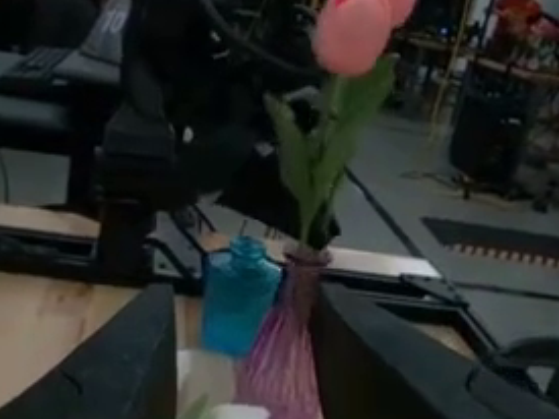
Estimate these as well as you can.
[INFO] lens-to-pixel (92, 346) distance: 3 inches.
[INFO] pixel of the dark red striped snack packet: No dark red striped snack packet in this image.
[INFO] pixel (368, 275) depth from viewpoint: 32 inches.
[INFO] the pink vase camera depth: 20 inches.
